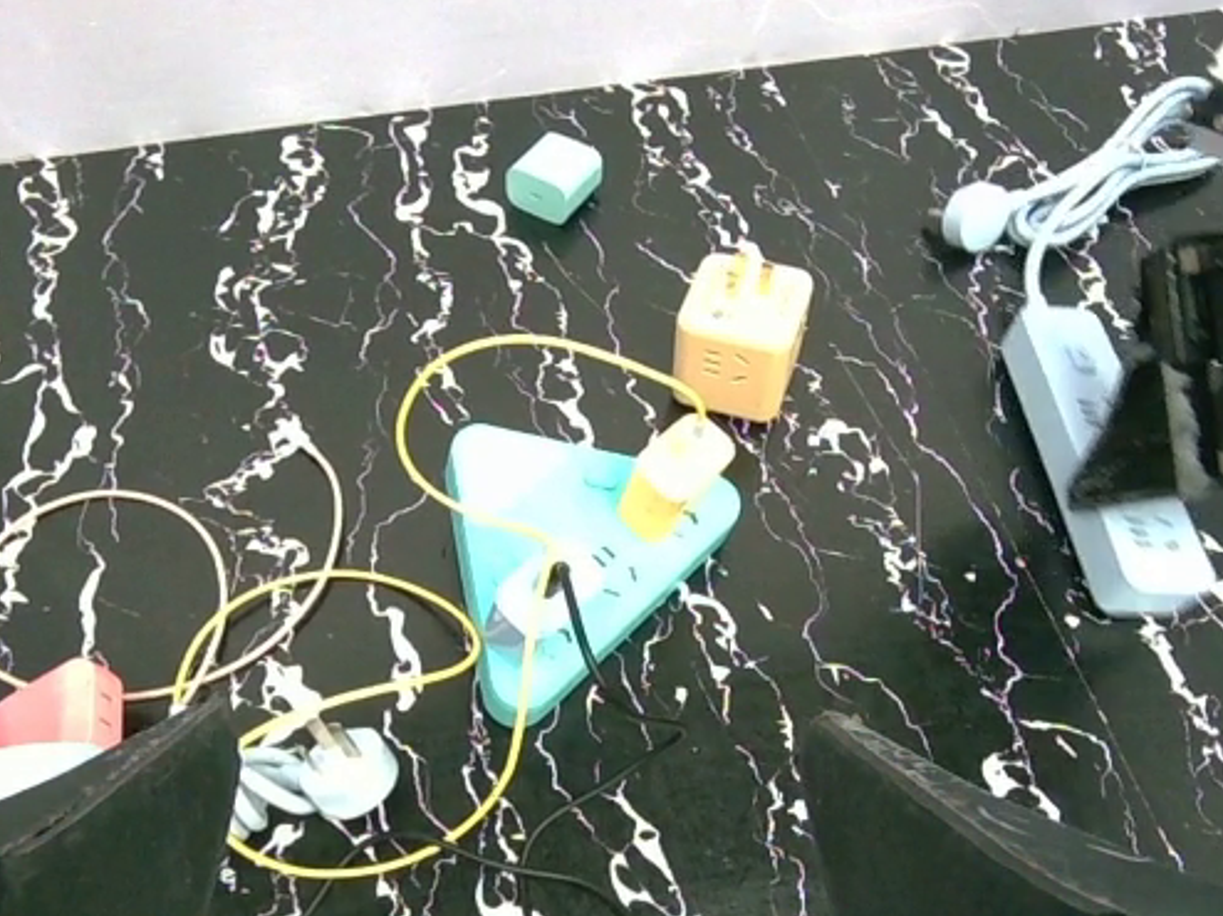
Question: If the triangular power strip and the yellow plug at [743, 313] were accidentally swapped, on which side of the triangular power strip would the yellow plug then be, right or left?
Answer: left

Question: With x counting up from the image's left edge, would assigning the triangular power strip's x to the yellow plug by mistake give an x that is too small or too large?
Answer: too small

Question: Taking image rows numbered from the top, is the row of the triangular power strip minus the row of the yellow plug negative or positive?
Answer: positive

